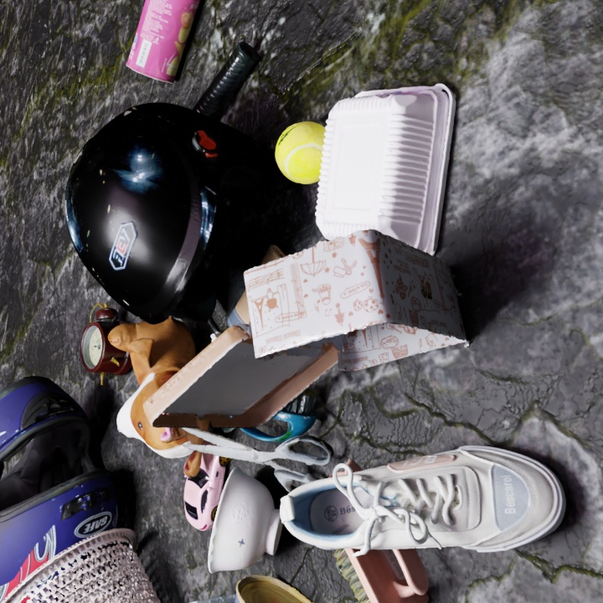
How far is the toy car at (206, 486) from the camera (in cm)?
96.1
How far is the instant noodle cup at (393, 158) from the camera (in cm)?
75.3
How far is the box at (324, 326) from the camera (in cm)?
69.7
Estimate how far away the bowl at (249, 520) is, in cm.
85.6
